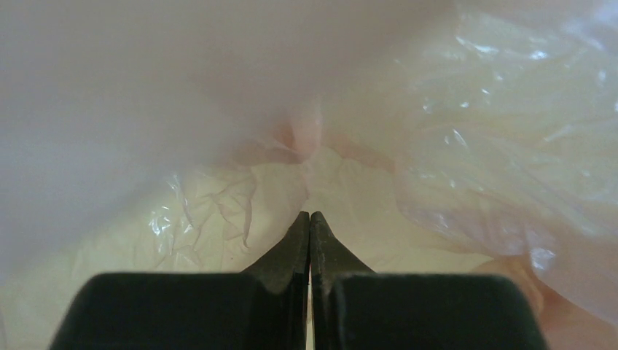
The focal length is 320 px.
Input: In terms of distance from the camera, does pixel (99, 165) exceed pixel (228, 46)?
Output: yes
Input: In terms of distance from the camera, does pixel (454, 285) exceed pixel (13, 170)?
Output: no
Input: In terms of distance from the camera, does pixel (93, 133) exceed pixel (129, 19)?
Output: yes
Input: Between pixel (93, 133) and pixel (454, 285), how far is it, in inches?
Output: Around 9.8 in.
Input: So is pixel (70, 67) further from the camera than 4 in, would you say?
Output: yes
